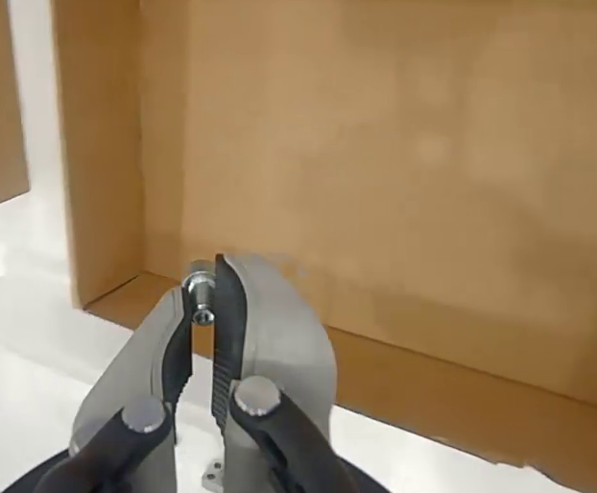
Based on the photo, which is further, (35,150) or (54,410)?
(54,410)

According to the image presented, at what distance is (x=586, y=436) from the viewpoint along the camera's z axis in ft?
0.759

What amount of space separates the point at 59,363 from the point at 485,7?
276 millimetres

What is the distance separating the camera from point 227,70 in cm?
25.9

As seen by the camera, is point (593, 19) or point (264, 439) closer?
point (264, 439)

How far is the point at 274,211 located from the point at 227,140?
0.160 ft

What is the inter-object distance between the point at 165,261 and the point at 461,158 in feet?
0.596

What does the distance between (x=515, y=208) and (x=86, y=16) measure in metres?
0.228

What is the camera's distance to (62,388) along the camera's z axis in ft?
1.304

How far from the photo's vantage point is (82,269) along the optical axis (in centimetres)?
25.5

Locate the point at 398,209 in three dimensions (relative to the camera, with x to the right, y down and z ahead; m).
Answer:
(0.052, -0.019, 0.257)

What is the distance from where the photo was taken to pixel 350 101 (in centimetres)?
24.7

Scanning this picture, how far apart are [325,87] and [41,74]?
199 millimetres

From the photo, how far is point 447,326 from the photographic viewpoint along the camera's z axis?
266 millimetres

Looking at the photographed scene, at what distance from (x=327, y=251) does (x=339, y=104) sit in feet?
0.256

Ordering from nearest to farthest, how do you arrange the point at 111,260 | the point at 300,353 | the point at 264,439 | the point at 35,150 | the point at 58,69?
1. the point at 264,439
2. the point at 300,353
3. the point at 58,69
4. the point at 111,260
5. the point at 35,150

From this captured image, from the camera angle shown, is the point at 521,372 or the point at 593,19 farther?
the point at 521,372

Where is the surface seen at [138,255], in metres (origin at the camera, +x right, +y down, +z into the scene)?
(-0.104, 0.004, 0.306)

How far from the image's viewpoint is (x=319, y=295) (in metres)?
0.283

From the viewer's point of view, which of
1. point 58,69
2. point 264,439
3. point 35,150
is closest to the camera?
point 264,439

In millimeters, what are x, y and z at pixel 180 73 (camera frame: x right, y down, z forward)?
(-64, -101, 266)

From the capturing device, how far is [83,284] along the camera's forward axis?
0.260 m

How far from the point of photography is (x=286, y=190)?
0.885 ft
